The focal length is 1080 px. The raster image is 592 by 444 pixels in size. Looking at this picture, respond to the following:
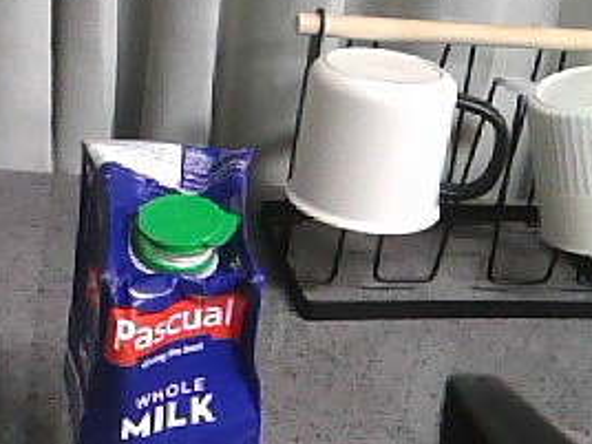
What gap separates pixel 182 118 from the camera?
808 millimetres

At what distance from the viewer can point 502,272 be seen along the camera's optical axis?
762 mm

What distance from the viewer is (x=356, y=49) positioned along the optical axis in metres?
0.658

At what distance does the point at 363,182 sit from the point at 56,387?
206 mm

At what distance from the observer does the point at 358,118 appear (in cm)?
60.8

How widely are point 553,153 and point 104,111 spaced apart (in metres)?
0.324

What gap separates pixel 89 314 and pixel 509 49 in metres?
0.401

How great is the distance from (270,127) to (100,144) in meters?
0.436

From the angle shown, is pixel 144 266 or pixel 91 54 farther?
pixel 91 54

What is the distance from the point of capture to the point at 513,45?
0.685m

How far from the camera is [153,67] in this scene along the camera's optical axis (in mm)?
794

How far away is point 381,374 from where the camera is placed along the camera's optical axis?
25.33 inches

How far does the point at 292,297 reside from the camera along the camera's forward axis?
699 millimetres

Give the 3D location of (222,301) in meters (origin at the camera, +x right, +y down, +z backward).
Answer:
(-0.026, 0.028, -0.379)

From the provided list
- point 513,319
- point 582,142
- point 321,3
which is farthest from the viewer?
point 321,3

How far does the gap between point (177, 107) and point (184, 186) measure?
416mm

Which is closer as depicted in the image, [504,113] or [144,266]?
[144,266]

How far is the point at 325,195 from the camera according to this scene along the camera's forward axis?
0.635 metres

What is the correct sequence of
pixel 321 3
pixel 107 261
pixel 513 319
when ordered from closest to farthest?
pixel 107 261 < pixel 513 319 < pixel 321 3

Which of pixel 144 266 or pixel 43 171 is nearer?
pixel 144 266

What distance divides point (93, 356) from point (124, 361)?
0.040 feet

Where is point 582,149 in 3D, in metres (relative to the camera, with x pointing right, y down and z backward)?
(0.171, -0.044, -0.656)

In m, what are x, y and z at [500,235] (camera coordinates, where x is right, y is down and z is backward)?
(0.151, 0.010, -0.810)
